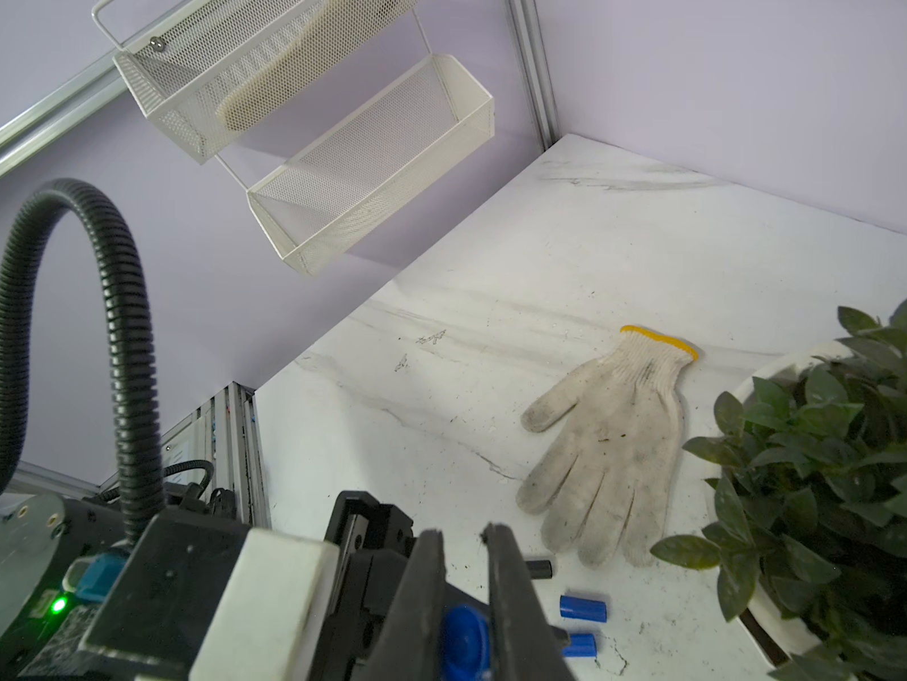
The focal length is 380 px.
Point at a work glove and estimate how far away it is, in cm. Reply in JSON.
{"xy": [613, 449], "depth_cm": 35.4}
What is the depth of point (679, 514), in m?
0.312
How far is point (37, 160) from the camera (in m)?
0.429
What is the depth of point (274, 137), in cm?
51.7
